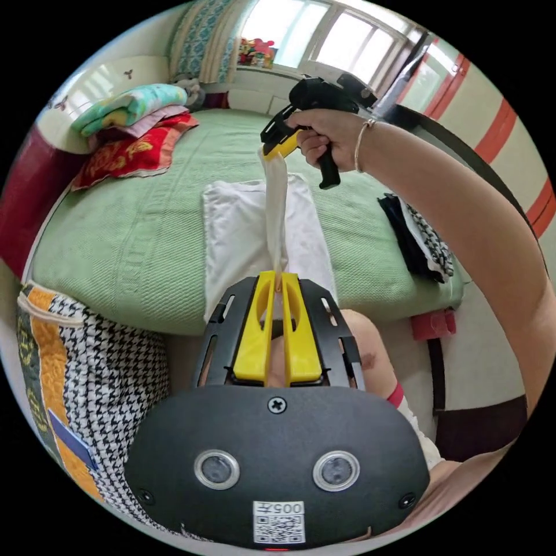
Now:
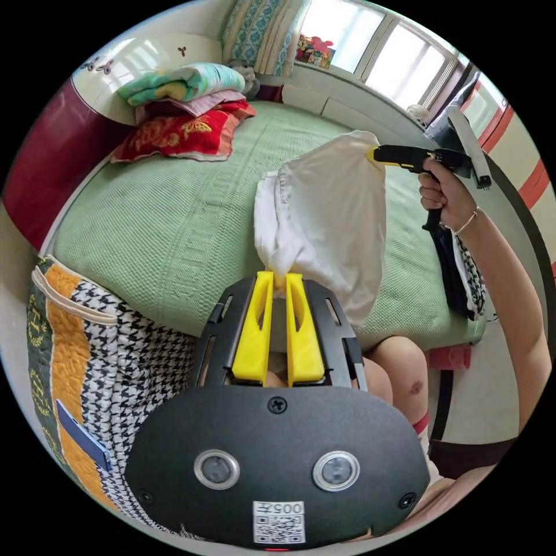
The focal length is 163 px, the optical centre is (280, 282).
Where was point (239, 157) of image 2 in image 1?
[177, 167]
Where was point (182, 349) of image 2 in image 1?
[148, 351]
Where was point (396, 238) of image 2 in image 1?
[337, 214]
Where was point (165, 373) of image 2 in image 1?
[136, 375]
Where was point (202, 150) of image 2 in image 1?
[146, 167]
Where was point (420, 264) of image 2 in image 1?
[368, 234]
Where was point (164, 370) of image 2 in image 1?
[134, 373]
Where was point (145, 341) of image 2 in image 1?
[109, 341]
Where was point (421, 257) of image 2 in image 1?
[370, 228]
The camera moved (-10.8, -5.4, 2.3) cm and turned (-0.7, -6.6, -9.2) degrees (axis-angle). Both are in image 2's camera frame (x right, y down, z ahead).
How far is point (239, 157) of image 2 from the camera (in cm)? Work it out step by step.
Same point in image 1: (177, 167)
Lens distortion: too large to triangulate
Depth by eye ≈ 43.3 cm
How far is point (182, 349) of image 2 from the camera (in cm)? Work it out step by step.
Same point in image 1: (148, 351)
Lens distortion: too large to triangulate
Depth by eye ≈ 42.5 cm
